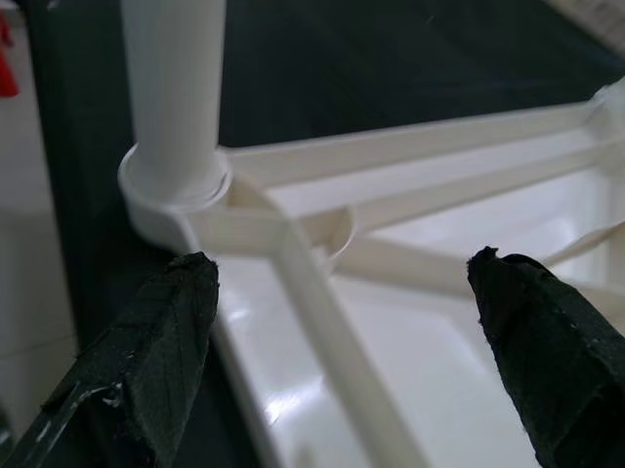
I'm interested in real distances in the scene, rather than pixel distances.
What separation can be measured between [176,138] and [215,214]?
42 mm

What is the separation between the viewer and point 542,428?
0.07 m

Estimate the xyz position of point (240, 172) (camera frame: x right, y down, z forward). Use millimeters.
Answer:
(-44, -34, 236)

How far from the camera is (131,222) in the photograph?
0.714ft

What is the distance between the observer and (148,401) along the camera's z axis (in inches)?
2.54

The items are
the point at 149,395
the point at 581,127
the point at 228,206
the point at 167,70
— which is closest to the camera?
the point at 149,395

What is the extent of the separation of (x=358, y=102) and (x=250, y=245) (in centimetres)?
18.6

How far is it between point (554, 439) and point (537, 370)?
0.038 feet

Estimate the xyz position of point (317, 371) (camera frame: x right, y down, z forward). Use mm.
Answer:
(1, 70, 193)

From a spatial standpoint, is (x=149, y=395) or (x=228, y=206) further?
(x=228, y=206)

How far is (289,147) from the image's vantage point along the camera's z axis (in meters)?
0.24

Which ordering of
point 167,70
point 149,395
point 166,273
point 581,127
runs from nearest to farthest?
point 149,395, point 166,273, point 167,70, point 581,127

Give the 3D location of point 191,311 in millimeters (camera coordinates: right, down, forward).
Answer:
(-27, 18, 86)

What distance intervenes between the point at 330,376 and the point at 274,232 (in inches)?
3.17

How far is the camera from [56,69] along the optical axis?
0.901 ft

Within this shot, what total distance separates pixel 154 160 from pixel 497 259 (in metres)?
0.17

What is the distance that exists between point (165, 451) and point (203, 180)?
0.533 feet

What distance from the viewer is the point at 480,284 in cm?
10.1

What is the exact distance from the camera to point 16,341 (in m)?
0.81

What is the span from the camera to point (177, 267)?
9.2 cm

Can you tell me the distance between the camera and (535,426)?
0.250ft

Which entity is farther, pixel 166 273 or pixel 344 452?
pixel 344 452
